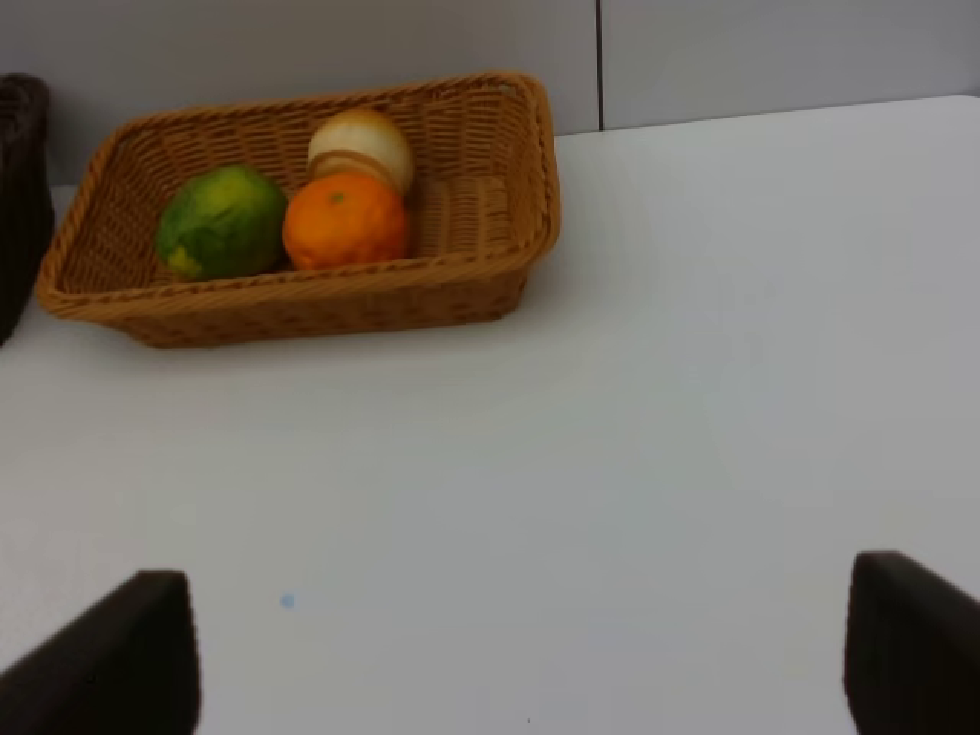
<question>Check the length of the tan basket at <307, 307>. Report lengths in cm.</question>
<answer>30</answer>
